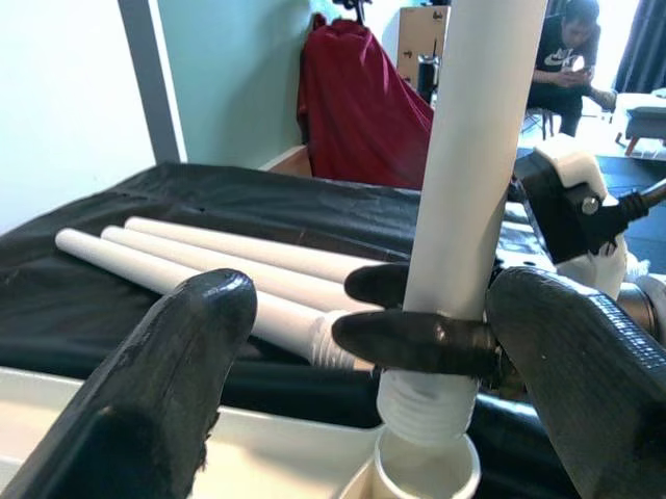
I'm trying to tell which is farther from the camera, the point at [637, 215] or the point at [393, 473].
The point at [393, 473].
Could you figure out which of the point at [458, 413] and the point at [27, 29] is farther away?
The point at [27, 29].
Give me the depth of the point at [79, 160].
Around 683 mm.
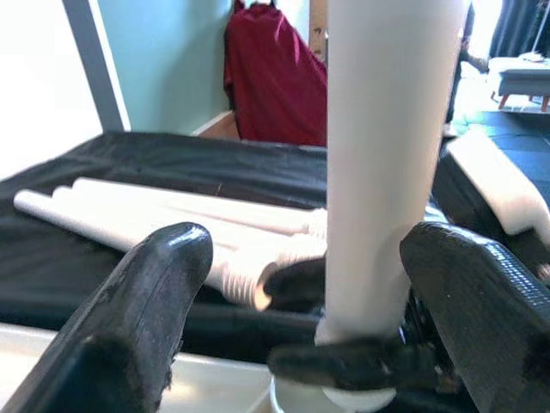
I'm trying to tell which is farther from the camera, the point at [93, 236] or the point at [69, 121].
The point at [69, 121].
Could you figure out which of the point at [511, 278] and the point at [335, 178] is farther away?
The point at [335, 178].
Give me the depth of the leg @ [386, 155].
Around 98 mm.
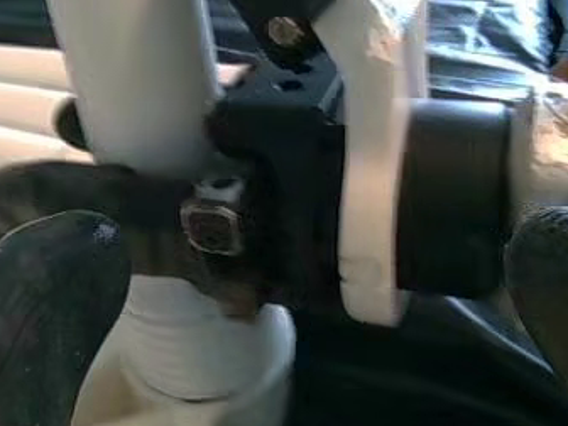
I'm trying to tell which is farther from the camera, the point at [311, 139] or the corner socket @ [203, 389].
The corner socket @ [203, 389].
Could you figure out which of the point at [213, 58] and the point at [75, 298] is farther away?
The point at [213, 58].
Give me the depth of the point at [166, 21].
Around 148 mm.
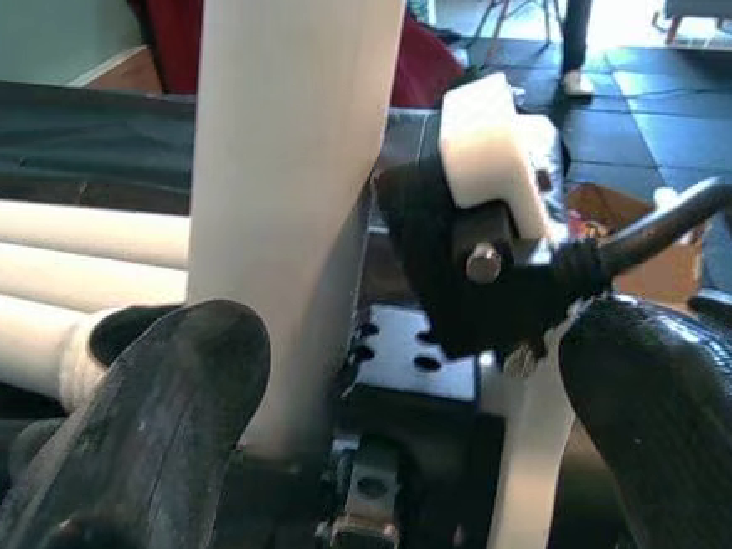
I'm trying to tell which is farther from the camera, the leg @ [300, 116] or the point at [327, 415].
The point at [327, 415].
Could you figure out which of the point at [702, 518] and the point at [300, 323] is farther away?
The point at [300, 323].
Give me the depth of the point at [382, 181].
Around 120 mm.
